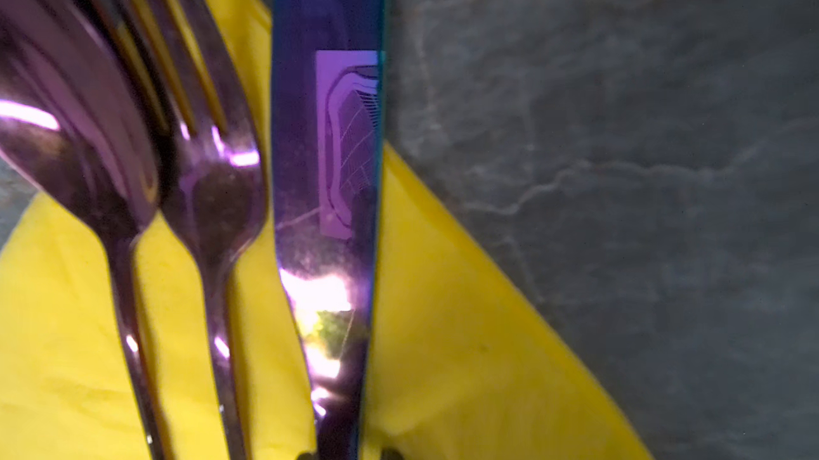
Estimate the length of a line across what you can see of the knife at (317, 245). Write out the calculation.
True size ~ 1.8 cm
Edges: (275, 244), (375, 247)
Size in the image = sqrt((375 - 275)**2 + (247 - 244)**2) = 100 px
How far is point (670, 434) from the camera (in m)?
0.08
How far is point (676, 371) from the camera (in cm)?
7.1
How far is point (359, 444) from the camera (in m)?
0.09
